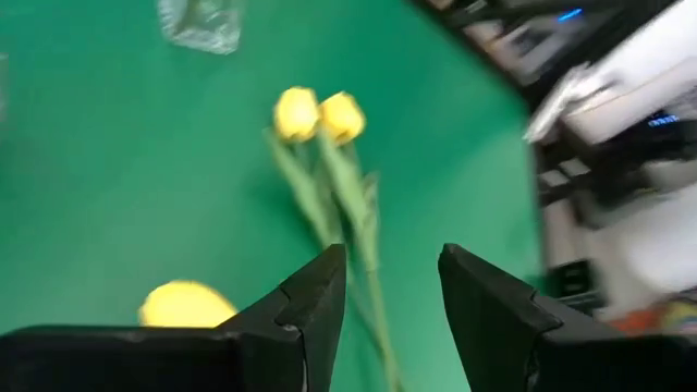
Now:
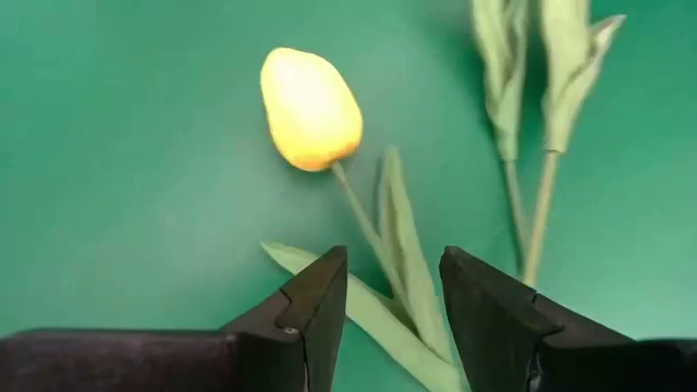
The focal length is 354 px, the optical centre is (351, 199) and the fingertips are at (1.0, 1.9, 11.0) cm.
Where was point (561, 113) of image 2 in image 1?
[367, 241]
